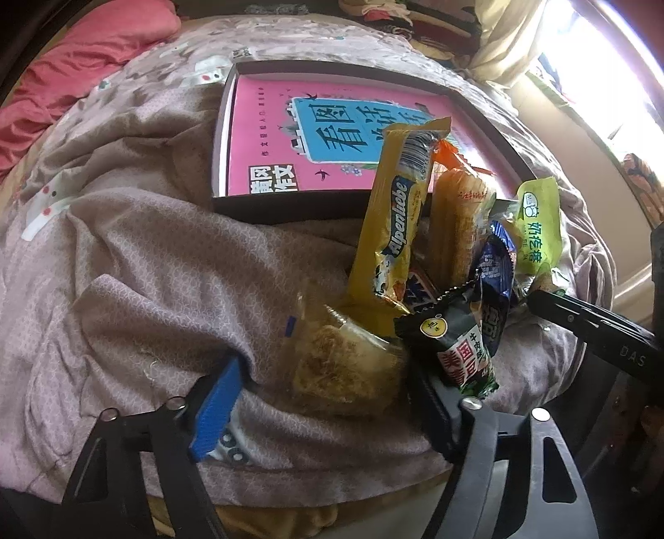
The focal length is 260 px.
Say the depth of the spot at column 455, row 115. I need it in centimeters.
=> 26.0cm
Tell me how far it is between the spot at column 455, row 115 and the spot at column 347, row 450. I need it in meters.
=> 0.380m
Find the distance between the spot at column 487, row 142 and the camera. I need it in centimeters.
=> 24.0cm
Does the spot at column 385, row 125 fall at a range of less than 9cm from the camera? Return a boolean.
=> false
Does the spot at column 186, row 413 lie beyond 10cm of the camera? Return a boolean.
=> false
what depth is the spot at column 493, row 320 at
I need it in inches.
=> 4.4in
